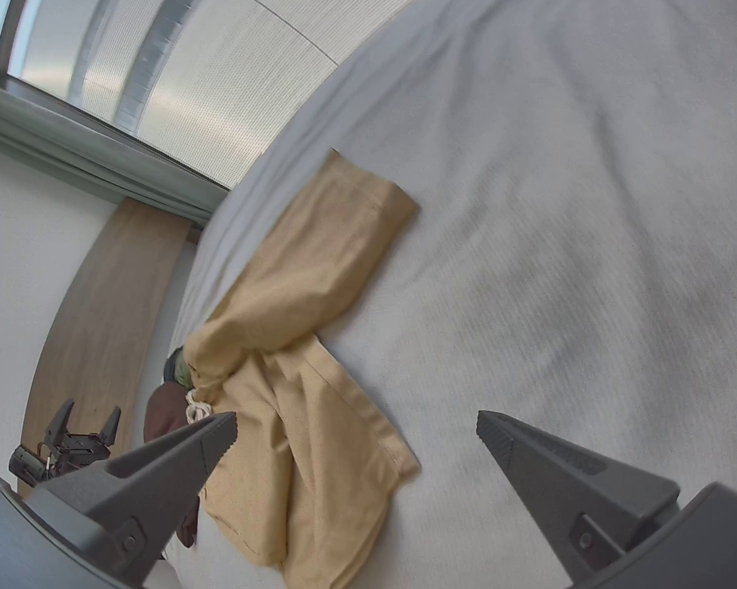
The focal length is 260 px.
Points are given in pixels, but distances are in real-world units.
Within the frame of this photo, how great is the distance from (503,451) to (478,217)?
0.135 m

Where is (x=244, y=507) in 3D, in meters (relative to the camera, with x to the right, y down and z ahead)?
(-0.135, 0.241, 0.224)

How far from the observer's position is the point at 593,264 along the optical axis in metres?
0.102

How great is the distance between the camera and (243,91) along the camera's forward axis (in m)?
0.828

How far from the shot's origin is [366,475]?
0.462ft

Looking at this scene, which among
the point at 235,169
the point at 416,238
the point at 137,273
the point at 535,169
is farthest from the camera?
the point at 235,169

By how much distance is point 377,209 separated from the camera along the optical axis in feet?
0.654

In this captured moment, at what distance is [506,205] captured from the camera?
14.6 cm

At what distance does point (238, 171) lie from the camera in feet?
3.657

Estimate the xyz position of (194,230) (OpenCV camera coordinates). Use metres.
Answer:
(-0.933, -0.340, 1.198)

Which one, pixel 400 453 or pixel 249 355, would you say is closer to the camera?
pixel 400 453

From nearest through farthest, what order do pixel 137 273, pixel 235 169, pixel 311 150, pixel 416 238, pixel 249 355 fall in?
1. pixel 416 238
2. pixel 249 355
3. pixel 311 150
4. pixel 137 273
5. pixel 235 169

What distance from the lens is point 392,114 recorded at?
11.38 inches

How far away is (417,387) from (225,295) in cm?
42.5

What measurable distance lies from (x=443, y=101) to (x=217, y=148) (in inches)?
47.31

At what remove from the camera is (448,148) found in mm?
198

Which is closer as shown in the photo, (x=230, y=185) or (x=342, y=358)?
(x=342, y=358)

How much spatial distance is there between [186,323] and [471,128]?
873mm

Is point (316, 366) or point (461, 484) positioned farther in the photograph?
point (316, 366)

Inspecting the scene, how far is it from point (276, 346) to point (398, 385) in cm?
13.8

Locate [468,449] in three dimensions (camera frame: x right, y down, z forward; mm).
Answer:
(52, 80, 119)

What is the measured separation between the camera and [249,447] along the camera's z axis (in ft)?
0.841

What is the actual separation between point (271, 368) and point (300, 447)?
9.3 centimetres
